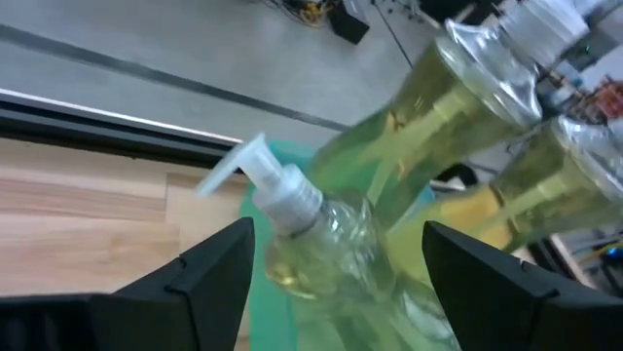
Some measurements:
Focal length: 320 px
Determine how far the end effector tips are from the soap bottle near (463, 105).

3.4 in.

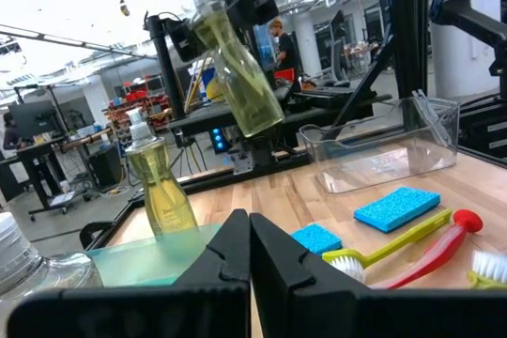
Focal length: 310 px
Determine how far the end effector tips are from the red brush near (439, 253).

12.2 in.

